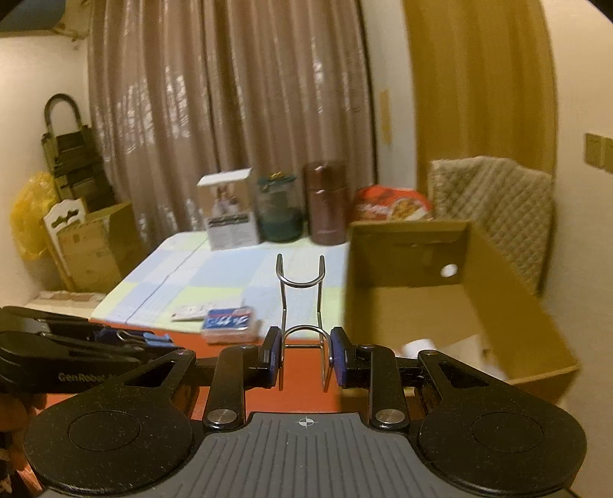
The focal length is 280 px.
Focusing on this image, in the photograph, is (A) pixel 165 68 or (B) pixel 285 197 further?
(A) pixel 165 68

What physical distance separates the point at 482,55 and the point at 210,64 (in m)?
1.35

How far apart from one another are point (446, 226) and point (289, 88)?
129.2 cm

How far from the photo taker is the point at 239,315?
43.9cm

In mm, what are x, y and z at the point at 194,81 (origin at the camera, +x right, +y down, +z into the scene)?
(-645, -1069, 1330)

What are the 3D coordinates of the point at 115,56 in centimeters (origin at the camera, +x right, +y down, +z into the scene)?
(-127.5, -140.3, 121.6)

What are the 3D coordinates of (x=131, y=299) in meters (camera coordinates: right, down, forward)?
(-0.391, 0.078, 0.558)

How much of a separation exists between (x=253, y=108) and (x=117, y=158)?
1.06m

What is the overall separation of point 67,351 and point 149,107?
185.4 centimetres

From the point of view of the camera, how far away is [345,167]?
0.63 metres

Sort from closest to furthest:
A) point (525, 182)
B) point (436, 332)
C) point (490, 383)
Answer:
point (490, 383) < point (436, 332) < point (525, 182)

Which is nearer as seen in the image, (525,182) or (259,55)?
(525,182)

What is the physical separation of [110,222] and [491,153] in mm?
1469

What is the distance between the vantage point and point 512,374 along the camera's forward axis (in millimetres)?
269

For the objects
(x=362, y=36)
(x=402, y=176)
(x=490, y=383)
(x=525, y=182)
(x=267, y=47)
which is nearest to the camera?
(x=490, y=383)

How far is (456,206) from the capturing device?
67.0 centimetres

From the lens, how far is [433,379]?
7.1 centimetres

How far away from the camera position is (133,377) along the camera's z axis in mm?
68

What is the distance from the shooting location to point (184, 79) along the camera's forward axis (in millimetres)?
1321

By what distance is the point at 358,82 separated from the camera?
127.2 centimetres

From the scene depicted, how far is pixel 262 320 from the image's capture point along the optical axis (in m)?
0.47

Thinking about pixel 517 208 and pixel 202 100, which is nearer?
pixel 517 208

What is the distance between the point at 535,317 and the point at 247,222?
0.64 metres
